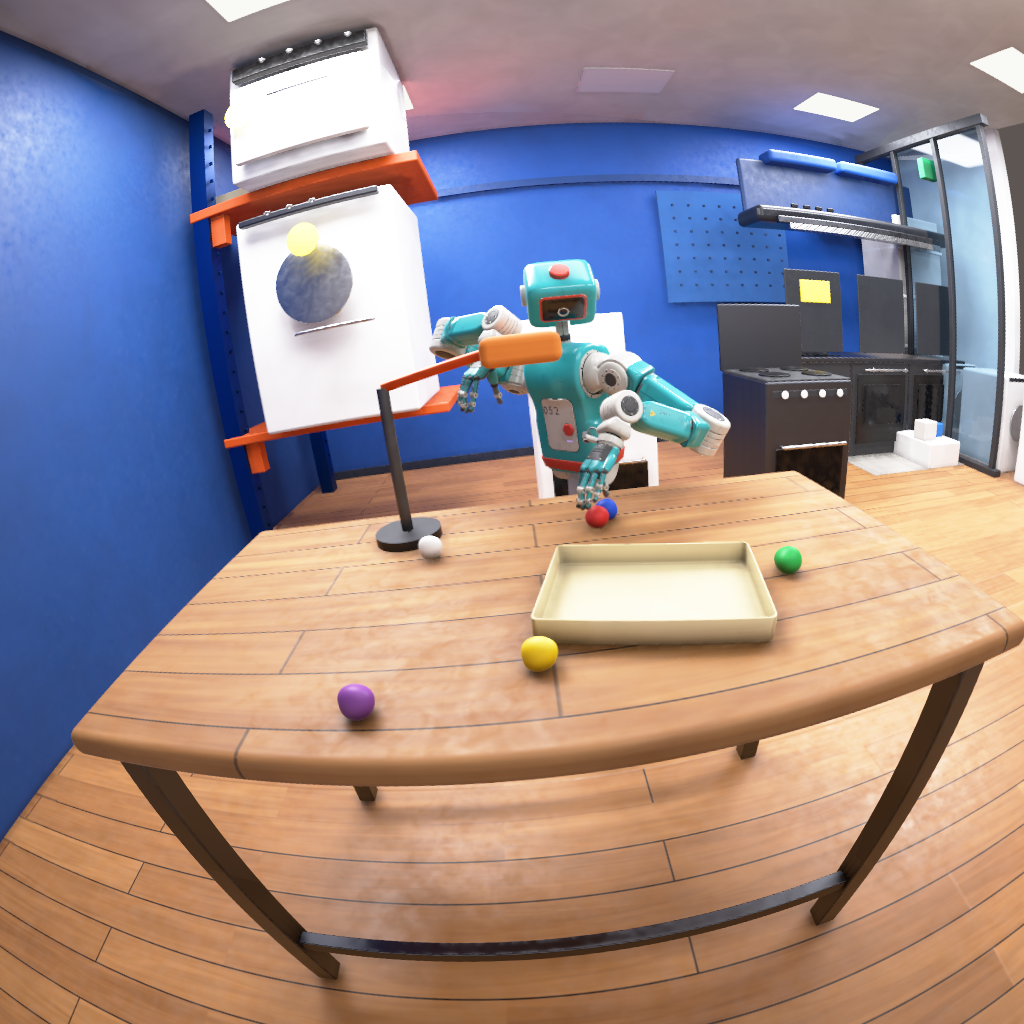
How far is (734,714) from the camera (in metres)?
0.420

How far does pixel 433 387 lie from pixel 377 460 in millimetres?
1899

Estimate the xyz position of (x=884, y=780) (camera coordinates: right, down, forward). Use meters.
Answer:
(1.065, 0.767, 1.037)

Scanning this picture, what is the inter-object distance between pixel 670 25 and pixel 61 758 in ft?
16.348

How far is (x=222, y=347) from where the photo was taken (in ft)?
8.810

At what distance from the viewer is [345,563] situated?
0.855m

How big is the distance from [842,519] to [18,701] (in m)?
2.607

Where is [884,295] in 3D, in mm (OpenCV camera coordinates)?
(3138, -1824, 3213)

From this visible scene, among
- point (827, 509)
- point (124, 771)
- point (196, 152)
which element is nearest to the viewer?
point (827, 509)

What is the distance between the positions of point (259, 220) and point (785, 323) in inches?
126.05

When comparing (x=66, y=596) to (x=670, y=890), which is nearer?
(x=670, y=890)

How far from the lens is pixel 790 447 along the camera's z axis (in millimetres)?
2433

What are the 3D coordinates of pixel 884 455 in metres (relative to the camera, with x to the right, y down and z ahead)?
(3.327, -0.505, 3.686)

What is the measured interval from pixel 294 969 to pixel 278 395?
8.669 feet

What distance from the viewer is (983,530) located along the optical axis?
2.184 meters

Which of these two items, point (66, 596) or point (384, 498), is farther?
point (384, 498)

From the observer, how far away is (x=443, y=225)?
4102mm

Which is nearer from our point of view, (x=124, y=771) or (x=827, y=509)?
(x=827, y=509)

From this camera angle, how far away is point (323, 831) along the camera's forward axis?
118.5cm

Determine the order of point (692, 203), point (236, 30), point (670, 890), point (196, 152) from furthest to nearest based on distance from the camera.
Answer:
point (692, 203) > point (196, 152) > point (236, 30) > point (670, 890)

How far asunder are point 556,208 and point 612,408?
4.147 meters

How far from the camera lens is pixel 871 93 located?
2369 mm

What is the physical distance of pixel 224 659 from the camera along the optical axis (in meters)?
0.593
